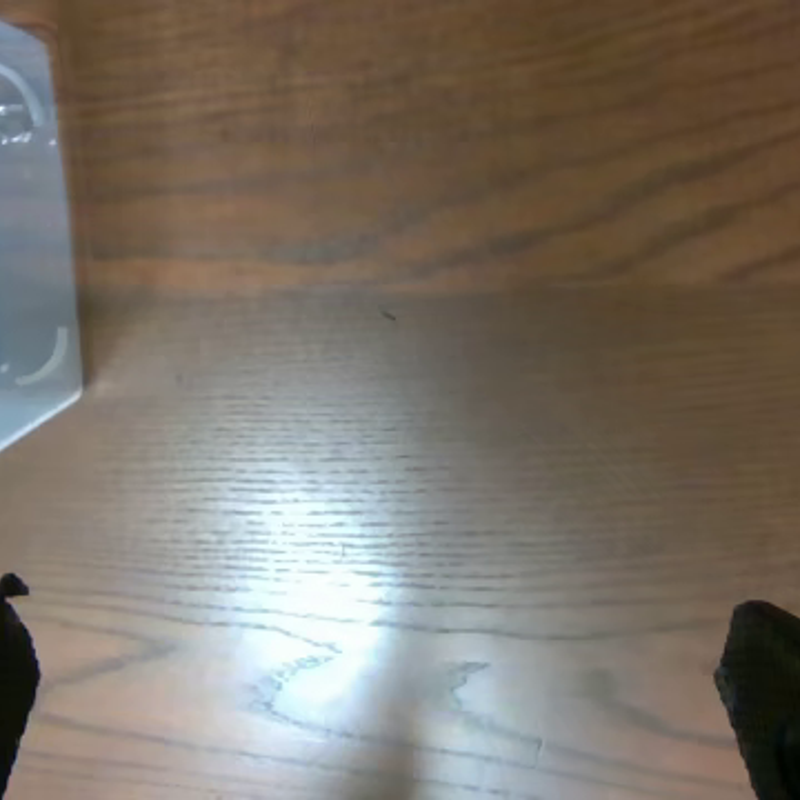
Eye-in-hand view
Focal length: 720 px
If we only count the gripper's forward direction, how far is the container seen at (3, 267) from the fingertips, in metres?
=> ~0.257 metres.
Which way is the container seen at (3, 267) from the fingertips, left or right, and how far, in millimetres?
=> Left 174 millimetres.
